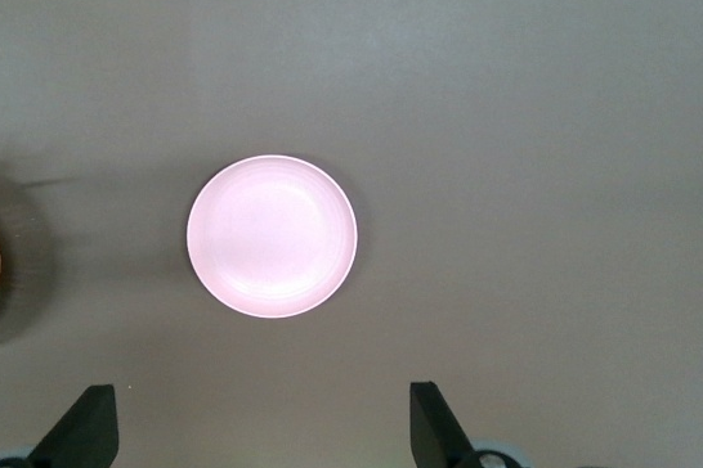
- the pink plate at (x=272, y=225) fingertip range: 43.1 cm
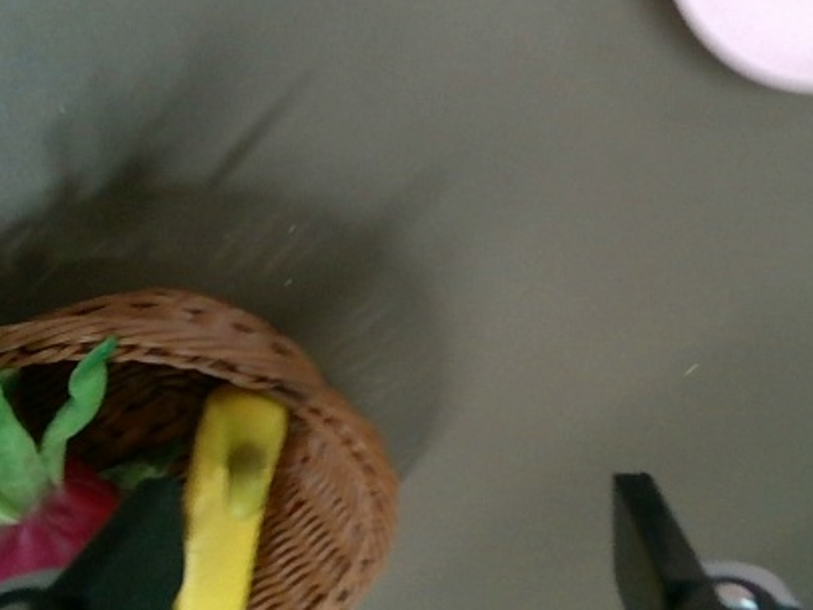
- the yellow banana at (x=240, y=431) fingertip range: 16.0 cm
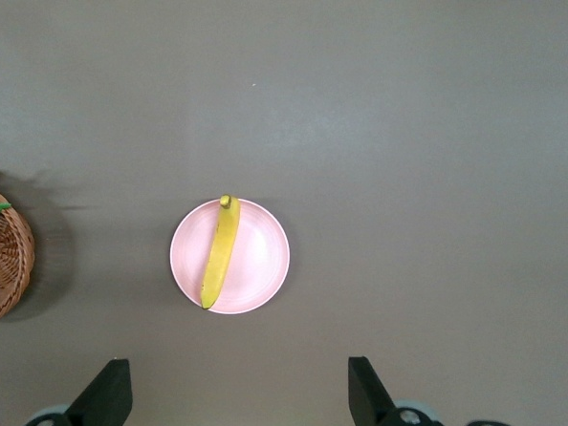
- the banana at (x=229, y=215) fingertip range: 43.9 cm
